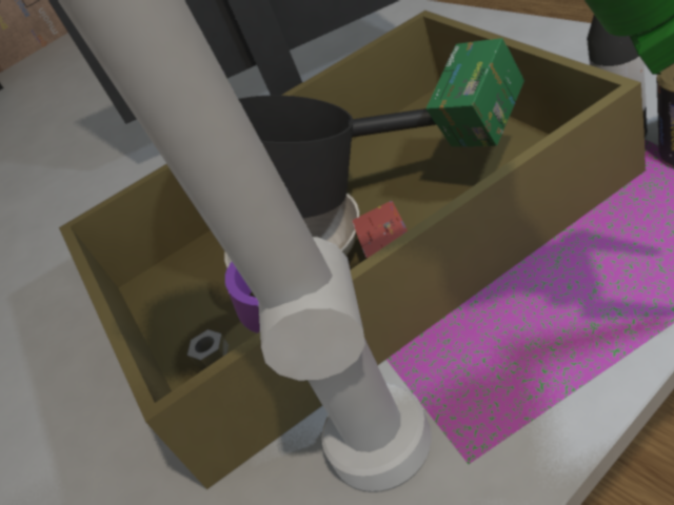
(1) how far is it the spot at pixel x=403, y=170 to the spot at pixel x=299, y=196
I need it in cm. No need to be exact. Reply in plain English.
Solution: A straight line from the spot at pixel x=403, y=170 to the spot at pixel x=299, y=196 would be 21cm long.
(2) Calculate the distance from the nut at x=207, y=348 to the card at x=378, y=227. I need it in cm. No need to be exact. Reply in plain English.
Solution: Measured point to point, the nut at x=207, y=348 and the card at x=378, y=227 are 25cm apart.
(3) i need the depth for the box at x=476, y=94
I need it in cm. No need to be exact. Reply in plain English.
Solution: The depth of the box at x=476, y=94 is 74cm.
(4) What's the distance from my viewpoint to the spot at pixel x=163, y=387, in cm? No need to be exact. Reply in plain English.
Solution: Seen from the camera, the spot at pixel x=163, y=387 lies at a depth of 75cm.
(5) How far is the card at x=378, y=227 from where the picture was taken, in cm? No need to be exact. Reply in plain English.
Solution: Relative to the camera, the card at x=378, y=227 sits at a depth of 80cm.
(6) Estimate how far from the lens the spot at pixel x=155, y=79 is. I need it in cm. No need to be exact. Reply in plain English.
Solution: The depth of the spot at pixel x=155, y=79 is 37cm.
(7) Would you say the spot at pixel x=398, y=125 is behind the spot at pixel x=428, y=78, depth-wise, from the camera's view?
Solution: No.
